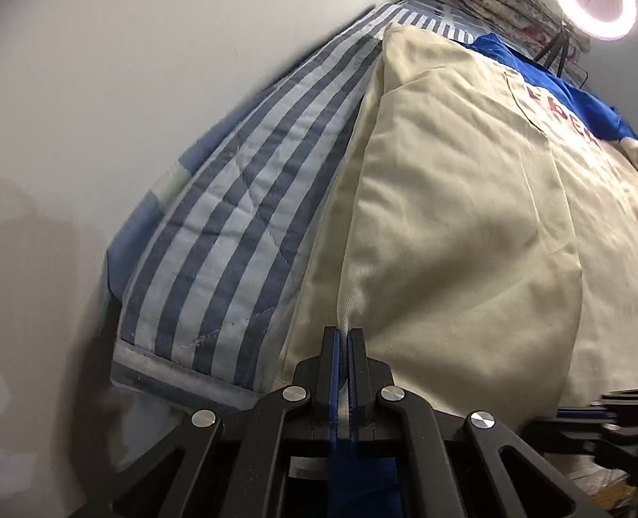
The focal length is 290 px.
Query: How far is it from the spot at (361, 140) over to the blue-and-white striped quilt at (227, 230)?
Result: Around 11.4 cm.
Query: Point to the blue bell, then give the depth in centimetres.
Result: I can't spot any blue bell.
